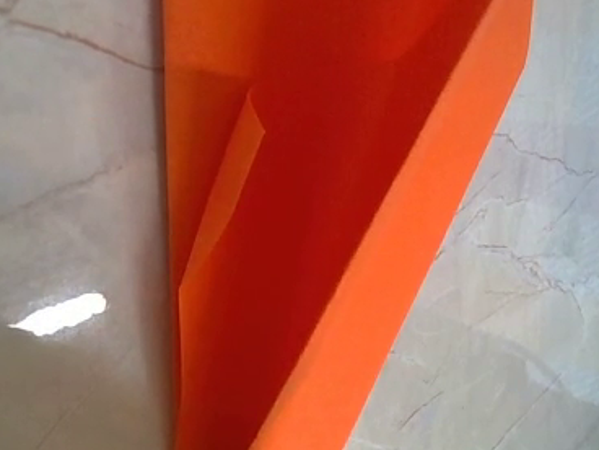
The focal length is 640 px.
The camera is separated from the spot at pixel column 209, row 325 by 8 centimeters.
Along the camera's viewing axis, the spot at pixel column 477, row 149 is 13 centimeters out.
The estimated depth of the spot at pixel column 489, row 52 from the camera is 13 centimeters.
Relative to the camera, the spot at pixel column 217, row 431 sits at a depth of 8 centimeters.
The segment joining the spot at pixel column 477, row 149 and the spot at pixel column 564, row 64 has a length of 5 centimeters.
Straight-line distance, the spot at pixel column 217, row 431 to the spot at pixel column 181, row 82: 4 centimeters.
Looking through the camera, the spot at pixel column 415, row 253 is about 12 centimeters away.
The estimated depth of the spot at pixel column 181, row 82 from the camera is 7 centimeters.
